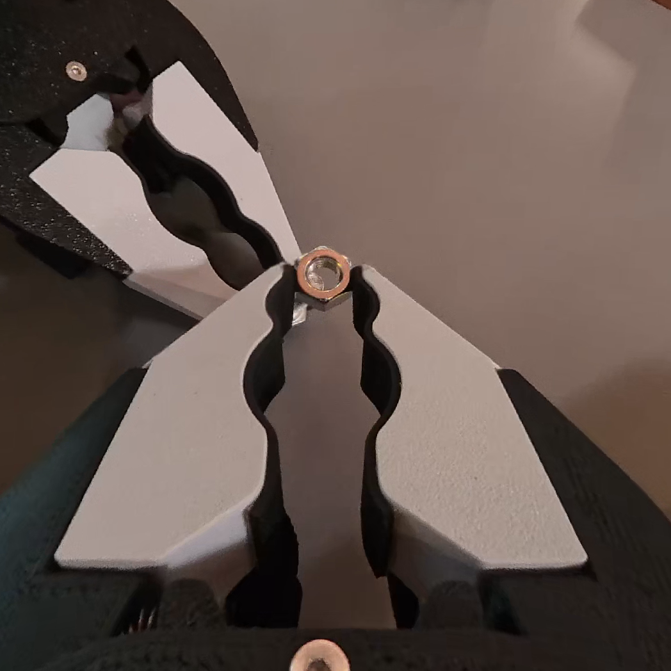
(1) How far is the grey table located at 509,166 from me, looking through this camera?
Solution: about 26.0 cm
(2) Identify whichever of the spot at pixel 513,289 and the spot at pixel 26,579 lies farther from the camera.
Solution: the spot at pixel 513,289
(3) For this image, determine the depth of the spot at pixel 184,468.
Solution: about 7.7 cm
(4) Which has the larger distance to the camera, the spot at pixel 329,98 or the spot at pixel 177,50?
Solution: the spot at pixel 329,98
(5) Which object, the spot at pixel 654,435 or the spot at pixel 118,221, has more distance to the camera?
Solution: the spot at pixel 654,435
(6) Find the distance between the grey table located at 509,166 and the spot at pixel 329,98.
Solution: about 10.2 cm
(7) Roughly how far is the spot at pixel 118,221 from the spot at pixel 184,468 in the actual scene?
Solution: about 11.4 cm
